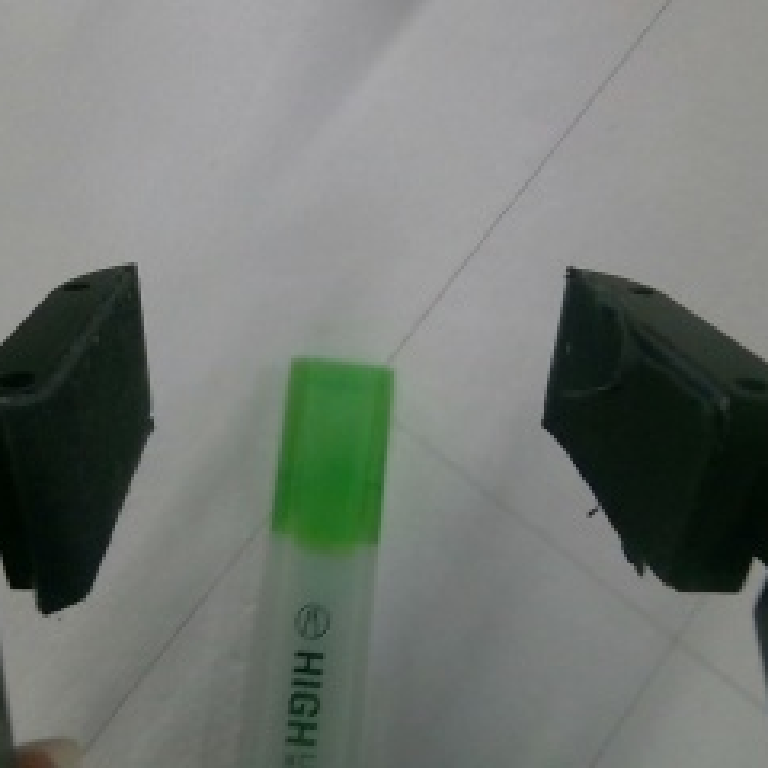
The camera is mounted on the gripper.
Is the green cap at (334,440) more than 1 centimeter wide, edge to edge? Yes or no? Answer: yes
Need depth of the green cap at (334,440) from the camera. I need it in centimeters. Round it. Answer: It's about 15 centimeters away.
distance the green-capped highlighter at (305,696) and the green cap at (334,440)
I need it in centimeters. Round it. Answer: They're about 5 centimeters apart.
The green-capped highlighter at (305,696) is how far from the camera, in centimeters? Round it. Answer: I'd say 15 centimeters.
